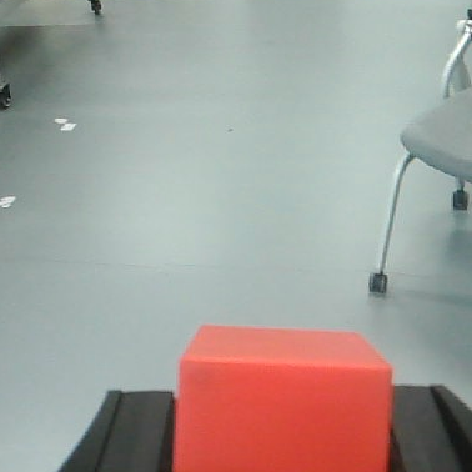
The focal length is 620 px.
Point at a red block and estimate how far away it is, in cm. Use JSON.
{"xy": [284, 408], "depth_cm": 9.6}
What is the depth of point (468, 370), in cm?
140.7
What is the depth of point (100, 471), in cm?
9.3
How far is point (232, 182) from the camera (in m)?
2.128
